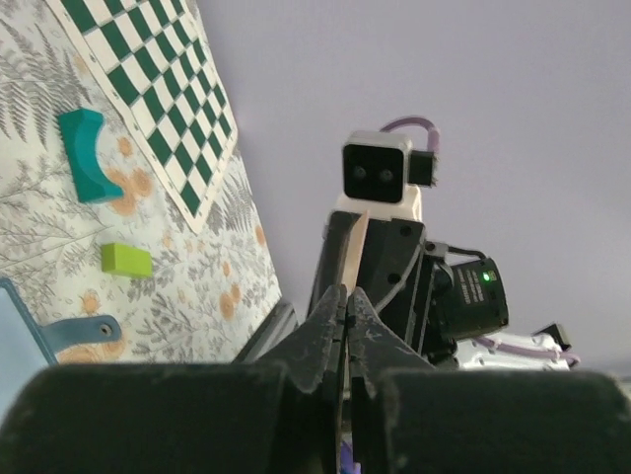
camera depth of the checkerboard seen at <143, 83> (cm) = 50.7
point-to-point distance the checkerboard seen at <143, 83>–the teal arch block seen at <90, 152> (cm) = 16.7
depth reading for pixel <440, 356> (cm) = 34.9
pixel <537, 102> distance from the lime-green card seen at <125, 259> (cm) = 67.5
